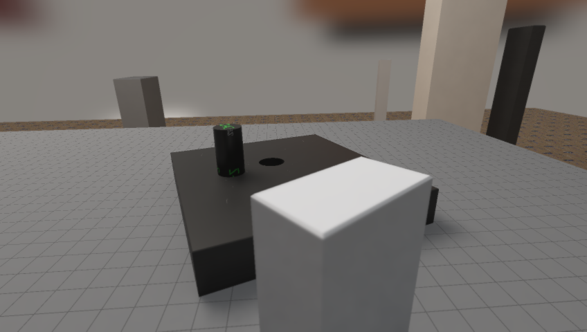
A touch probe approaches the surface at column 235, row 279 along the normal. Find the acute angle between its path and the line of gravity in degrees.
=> about 90 deg
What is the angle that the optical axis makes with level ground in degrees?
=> about 20 deg
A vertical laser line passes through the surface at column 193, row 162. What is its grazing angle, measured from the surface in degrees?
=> about 90 deg
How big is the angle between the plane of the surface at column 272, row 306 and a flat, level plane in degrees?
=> about 90 deg
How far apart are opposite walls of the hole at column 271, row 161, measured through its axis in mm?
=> about 25 millimeters
